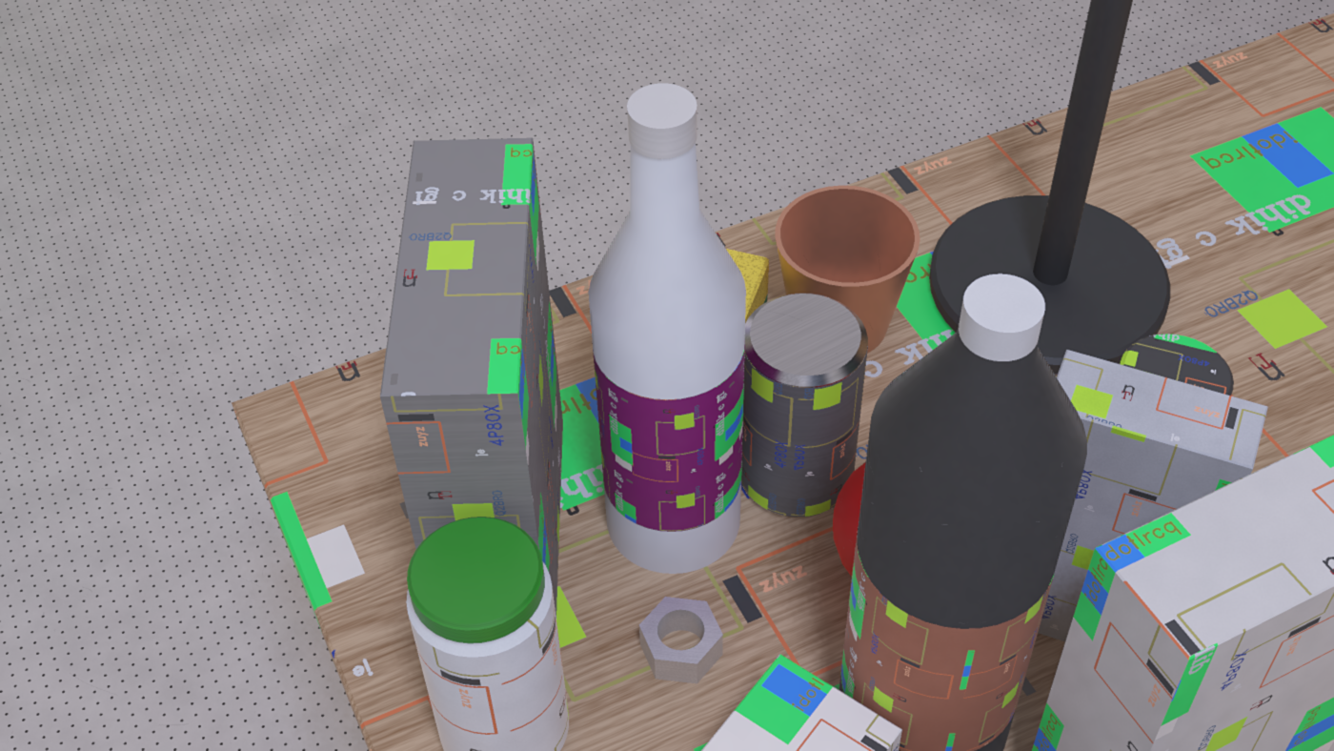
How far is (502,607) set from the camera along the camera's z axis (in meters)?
0.720

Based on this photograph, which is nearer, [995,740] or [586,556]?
[995,740]

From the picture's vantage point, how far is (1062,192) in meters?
0.968

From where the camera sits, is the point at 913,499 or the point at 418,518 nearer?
the point at 913,499

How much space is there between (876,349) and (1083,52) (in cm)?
22.1

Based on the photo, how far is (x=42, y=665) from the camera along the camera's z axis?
166.2 centimetres

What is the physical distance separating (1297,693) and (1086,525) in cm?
12.4

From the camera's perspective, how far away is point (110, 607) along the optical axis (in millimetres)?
1706

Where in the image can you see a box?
(474, 345)

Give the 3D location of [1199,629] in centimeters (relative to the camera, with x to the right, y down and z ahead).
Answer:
(20.6, 9.8, 63.4)

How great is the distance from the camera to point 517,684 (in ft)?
2.474

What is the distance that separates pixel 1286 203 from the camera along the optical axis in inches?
42.87

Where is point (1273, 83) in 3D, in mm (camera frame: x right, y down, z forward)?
(433, -209, 1170)

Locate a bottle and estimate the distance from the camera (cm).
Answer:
(669, 354), 76.7 cm

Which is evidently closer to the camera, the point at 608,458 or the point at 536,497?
the point at 536,497

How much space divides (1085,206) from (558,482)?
15.83 inches

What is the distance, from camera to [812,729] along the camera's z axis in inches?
30.18

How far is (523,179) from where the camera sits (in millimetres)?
788

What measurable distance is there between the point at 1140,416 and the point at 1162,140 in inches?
17.66
